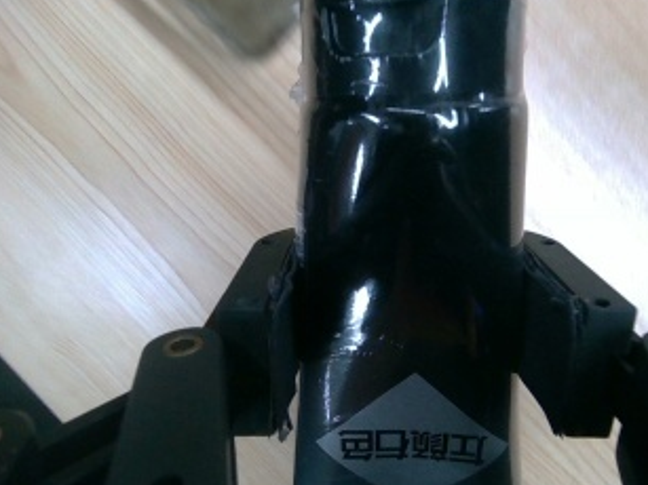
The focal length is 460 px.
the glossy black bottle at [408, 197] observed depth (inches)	2.6
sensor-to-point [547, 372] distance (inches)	2.8
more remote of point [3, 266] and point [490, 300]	point [3, 266]
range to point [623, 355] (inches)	2.6
